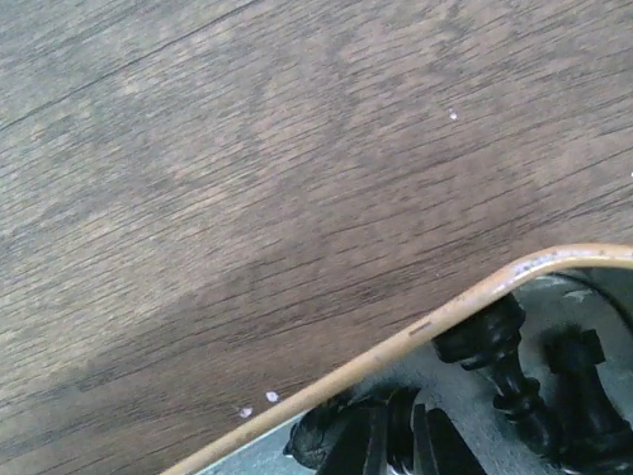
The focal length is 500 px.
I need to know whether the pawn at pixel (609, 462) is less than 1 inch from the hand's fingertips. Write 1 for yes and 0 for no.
0

